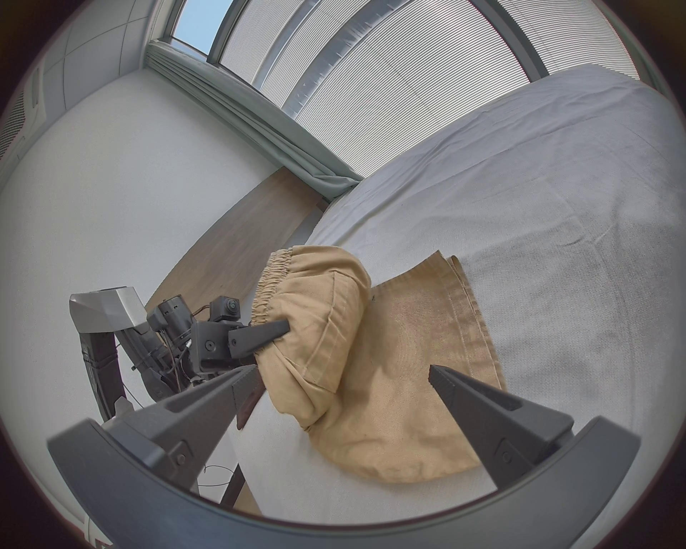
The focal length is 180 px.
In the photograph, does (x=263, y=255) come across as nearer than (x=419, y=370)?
No

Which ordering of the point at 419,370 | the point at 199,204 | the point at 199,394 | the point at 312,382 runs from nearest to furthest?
the point at 199,394
the point at 312,382
the point at 419,370
the point at 199,204

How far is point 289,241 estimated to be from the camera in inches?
45.14

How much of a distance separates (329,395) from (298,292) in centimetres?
10.3

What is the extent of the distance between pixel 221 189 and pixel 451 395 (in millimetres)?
1339

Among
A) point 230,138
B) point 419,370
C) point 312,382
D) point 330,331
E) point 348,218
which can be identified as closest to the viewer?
point 312,382

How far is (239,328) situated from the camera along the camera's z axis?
173 mm

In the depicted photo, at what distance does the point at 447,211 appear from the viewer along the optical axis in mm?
314

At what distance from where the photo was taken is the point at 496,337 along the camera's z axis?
143 millimetres

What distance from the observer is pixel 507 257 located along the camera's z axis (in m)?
0.175

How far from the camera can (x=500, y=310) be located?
15.4cm

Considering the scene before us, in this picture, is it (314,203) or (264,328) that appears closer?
(264,328)

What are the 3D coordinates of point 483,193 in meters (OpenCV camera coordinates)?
(0.250, -0.143, 0.262)

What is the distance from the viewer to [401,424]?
156mm

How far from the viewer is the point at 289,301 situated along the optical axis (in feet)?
0.556

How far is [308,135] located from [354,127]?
0.302 meters

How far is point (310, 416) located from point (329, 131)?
136.8 cm

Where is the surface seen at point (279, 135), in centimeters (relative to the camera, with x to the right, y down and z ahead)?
(-42.0, -93.3, 102.3)

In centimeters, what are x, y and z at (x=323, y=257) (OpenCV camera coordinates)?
(-2.2, -2.0, 20.7)

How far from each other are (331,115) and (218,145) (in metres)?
0.825

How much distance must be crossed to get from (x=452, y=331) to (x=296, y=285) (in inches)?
7.00

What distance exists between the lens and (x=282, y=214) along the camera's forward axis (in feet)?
3.756

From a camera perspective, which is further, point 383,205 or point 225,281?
point 225,281
